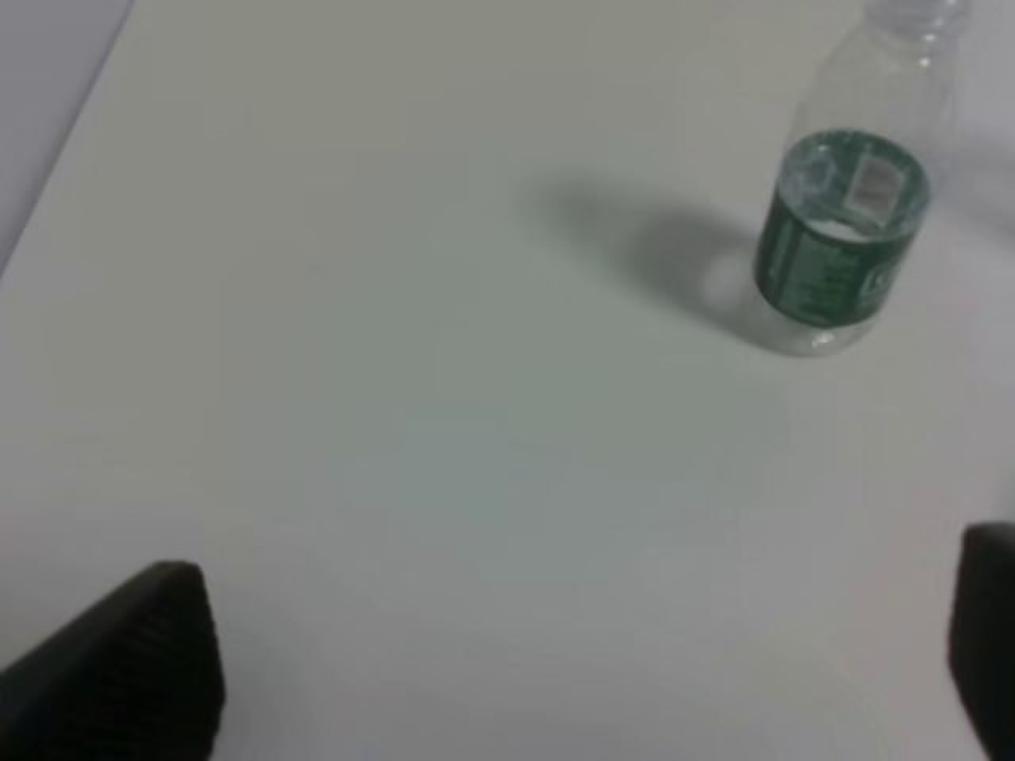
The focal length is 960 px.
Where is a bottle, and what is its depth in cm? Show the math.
Pixel: (865, 162)
Endpoints: (787, 151), (935, 193)
Size in the image = √((935 - 787)² + (193 - 151)²) = 154 px
Physical size ≈ 5.4 cm
Distance from the camera = focal length · physical size / size in the image = 960 · 5.4 / 154 = 33.7 cm
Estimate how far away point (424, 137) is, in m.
0.51
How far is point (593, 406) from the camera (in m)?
0.40
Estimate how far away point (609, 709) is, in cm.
32.0
